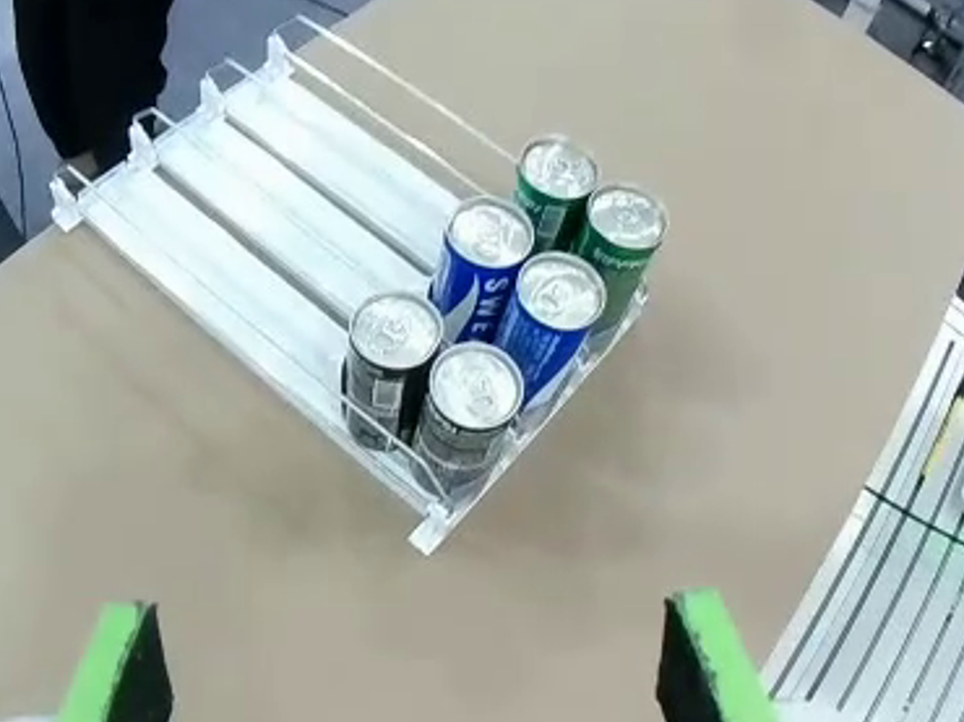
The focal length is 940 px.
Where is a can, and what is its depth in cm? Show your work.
Pixel: (491, 235)
Opposite edges: (440, 256), (513, 286)
Span in pixels = √((513 - 440)² + (286 - 256)²) = 79 px
Real span ≈ 4.6 cm
Distance from the camera = focal length × real span / span in pixels = 940 × 4.6 / 79 = 54.7 cm
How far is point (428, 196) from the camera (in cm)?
72.6
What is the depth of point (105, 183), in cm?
69.5
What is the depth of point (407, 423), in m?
0.570
